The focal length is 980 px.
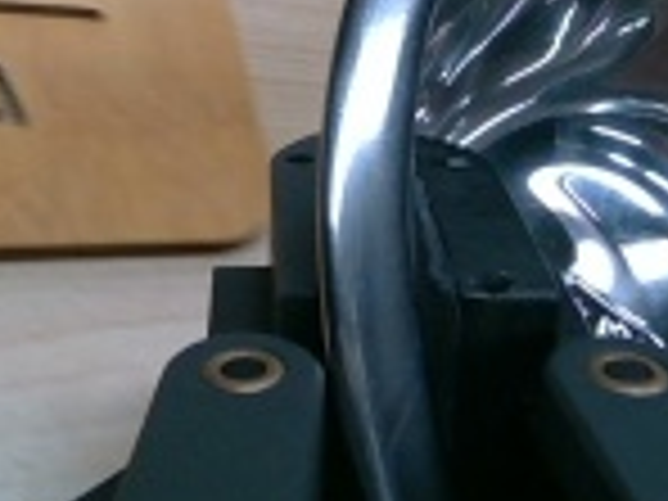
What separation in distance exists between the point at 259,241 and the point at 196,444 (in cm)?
12.3

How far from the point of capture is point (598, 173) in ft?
0.582

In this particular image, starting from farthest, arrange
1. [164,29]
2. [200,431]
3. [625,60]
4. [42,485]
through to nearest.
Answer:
[164,29] → [625,60] → [42,485] → [200,431]

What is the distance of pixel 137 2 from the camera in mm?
201

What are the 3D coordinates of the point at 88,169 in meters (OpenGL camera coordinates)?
(-0.045, 0.015, -0.177)

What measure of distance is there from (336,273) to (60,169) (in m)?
0.109

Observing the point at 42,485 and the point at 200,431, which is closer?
the point at 200,431

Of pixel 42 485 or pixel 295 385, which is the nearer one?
pixel 295 385

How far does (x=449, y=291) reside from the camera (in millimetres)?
79

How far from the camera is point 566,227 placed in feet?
0.565

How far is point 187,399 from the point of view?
71 millimetres

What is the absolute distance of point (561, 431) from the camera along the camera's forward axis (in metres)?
0.071

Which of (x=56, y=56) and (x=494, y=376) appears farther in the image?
(x=56, y=56)

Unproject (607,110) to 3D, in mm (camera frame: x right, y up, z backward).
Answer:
(49, 25, -177)

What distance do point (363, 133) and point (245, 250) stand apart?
105 millimetres

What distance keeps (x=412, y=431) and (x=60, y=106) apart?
0.415 feet

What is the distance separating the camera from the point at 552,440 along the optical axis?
73 millimetres

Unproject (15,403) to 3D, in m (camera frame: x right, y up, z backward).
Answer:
(-0.050, -0.024, -0.155)

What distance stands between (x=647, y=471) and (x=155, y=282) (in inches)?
4.83

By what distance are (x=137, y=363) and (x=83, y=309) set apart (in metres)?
0.013

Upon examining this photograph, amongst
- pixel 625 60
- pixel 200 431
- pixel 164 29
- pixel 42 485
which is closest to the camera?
pixel 200 431

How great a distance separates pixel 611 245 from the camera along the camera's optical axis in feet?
0.570

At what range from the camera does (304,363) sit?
0.075 m
